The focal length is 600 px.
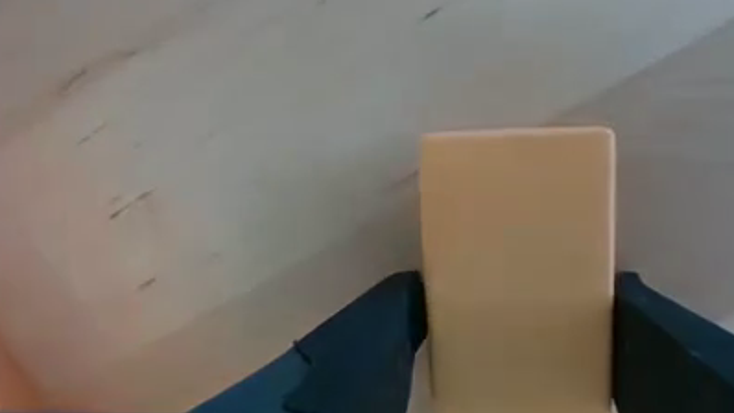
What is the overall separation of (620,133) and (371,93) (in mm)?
45

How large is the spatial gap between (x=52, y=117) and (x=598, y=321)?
0.105 meters

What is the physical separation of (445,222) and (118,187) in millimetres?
65

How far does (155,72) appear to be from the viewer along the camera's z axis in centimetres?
11.5

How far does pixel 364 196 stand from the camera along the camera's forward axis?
111 mm

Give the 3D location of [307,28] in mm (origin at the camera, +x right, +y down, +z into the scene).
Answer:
(-10, -31, 108)

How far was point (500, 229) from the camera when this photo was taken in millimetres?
91

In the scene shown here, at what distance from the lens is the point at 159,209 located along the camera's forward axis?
0.388 ft

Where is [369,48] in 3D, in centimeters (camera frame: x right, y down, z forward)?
(0.1, -2.8, 10.6)

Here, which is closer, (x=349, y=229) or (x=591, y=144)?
(x=591, y=144)

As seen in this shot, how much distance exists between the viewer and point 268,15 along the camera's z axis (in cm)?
10.9

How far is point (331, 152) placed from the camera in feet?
0.362

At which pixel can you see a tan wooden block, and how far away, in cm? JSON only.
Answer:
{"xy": [513, 236], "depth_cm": 9.0}

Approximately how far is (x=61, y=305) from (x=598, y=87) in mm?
110

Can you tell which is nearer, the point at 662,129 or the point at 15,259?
the point at 662,129

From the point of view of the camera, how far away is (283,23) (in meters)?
0.108

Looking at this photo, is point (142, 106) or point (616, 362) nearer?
point (616, 362)

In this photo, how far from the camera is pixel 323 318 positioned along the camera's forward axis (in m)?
0.116
